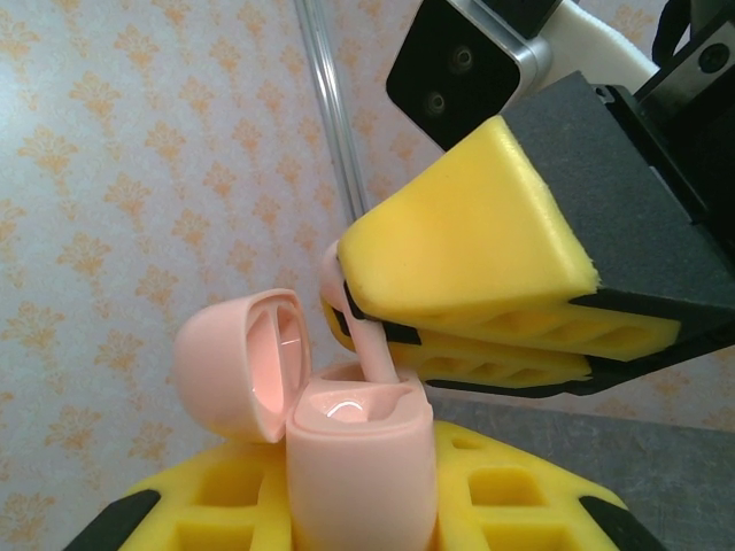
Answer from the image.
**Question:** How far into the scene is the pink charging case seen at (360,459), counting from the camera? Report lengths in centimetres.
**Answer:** Approx. 5.4 cm.

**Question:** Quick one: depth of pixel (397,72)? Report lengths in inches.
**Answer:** Approx. 6.1 in.

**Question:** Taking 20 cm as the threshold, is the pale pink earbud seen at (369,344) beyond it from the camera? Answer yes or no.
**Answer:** No.

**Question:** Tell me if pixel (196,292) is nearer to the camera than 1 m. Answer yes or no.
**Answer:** Yes.

